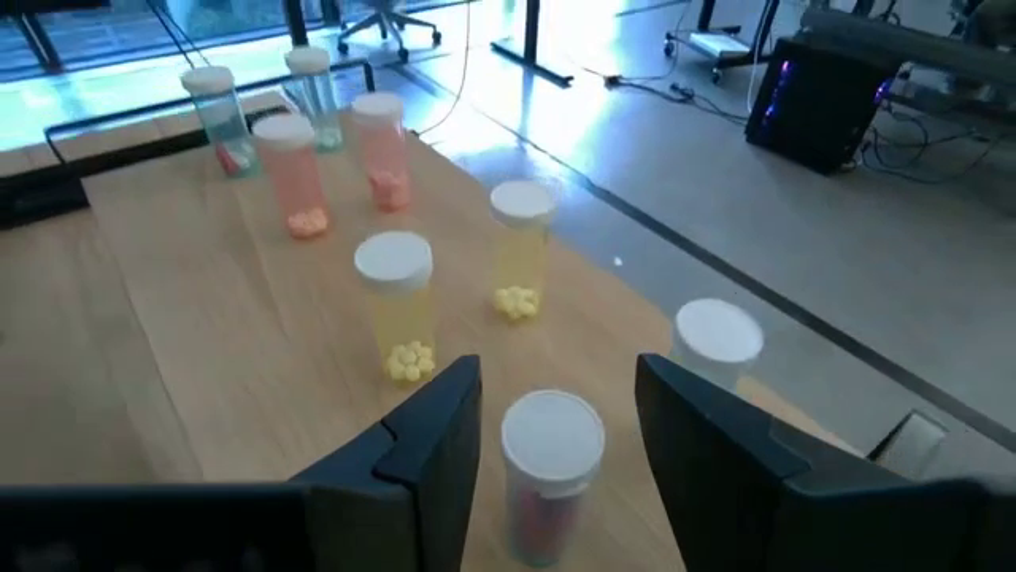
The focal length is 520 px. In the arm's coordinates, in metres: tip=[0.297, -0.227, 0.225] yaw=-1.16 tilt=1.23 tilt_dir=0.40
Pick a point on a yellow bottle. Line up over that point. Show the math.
Yellow bottle: at (519, 197)
Spot straight below the gripper: (558, 432)
Gap right in the picture ≈ -0.009 m
Gap up in the picture ≈ 0.109 m
Picture right, in the arm's axes = (cos(yaw), sin(yaw)) = (cos(-1.16), sin(-1.16)) = (0.399, -0.917)
Picture up, in the arm's axes = (-sin(yaw), cos(yaw)) = (0.917, 0.399)
Move = gap right × picture right + gap up × picture up = -0.009 × (0.399, -0.917) + 0.109 × (0.917, 0.399) = (0.096, 0.052) m
Goal = tip + move = (0.297, -0.227) + (0.096, 0.052) = (0.393, -0.175) m
Distance to move = √(0.096² + 0.052²) = 0.109 m
Lined up before moving (within 0.02 m)? 0.109 ≥ 0.02, so no
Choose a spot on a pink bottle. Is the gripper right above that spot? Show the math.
Pink bottle: at (283, 132)
Spot straight below the gripper: (558, 432)
Gap right in the picture ≈ -0.121 m
Gap up in the picture ≈ 0.158 m
Picture right, in the arm's axes = (cos(yaw), sin(yaw)) = (cos(-1.16), sin(-1.16)) = (0.399, -0.917)
Picture up, in the arm's axes = (-sin(yaw), cos(yaw)) = (0.917, 0.399)
Move = gap right × picture right + gap up × picture up = -0.121 × (0.399, -0.917) + 0.158 × (0.917, 0.399) = (0.097, 0.174) m
Goal = tip + move = (0.297, -0.227) + (0.097, 0.174) = (0.394, -0.053) m
Distance to move = √(0.097² + 0.174²) = 0.199 m
Lined up (within 0.02 m)? 0.199 ≥ 0.02, so no
